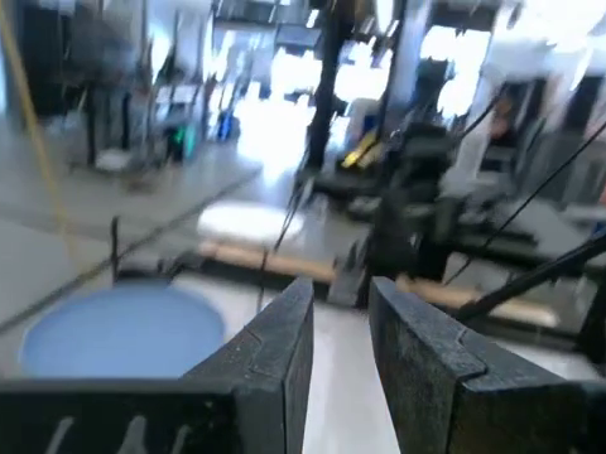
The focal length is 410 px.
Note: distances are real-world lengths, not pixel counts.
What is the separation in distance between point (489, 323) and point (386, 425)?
347 millimetres

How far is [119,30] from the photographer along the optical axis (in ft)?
13.232

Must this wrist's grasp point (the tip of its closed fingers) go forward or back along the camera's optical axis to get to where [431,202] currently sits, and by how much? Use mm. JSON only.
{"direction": "forward", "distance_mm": 445}

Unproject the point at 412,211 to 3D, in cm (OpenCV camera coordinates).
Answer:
(14.9, -2.2, 55.8)

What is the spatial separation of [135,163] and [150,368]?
4.354 m

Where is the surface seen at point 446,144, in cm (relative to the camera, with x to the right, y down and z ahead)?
(21.7, -12.6, 61.8)

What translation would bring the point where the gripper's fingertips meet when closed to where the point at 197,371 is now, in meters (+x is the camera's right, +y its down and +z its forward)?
(-0.028, 0.002, -0.046)

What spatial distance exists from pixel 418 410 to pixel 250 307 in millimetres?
637

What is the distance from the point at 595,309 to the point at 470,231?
0.331 metres

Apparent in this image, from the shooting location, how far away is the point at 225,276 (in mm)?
758

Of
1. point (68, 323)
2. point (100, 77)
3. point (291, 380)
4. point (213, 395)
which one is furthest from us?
point (100, 77)

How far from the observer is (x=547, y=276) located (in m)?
0.688

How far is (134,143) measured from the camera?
4.400 metres

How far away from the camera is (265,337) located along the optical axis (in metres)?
0.072

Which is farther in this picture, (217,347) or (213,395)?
(217,347)

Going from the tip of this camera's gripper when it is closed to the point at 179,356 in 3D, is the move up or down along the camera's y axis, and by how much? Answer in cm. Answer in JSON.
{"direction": "down", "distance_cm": 11.9}

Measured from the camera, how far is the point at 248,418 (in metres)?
0.040

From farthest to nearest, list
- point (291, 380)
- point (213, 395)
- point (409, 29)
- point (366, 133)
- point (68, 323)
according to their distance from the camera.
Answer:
1. point (366, 133)
2. point (409, 29)
3. point (68, 323)
4. point (291, 380)
5. point (213, 395)

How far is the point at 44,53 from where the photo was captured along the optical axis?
390.4cm

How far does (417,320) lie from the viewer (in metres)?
0.079

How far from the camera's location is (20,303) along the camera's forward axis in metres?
2.063

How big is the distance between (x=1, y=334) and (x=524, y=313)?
208.8cm

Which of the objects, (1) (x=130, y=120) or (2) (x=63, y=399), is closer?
(2) (x=63, y=399)

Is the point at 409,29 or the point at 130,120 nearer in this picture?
the point at 409,29

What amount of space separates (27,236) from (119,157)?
5.870 feet

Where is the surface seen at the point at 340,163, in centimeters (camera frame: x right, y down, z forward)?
(9.6, -16.5, 106.0)

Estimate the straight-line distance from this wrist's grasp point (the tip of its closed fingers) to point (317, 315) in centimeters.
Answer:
60.9
